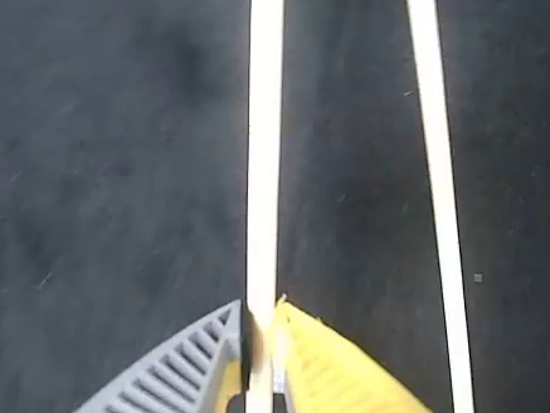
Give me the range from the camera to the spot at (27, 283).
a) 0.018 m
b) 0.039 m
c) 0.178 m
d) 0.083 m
c
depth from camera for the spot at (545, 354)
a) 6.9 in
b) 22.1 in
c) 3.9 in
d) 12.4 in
a
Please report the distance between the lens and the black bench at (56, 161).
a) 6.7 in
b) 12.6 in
a
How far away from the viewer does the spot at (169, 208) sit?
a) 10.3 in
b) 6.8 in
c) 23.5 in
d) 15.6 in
b
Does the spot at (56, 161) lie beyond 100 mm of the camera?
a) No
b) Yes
b
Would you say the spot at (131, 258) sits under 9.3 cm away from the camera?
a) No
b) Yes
a
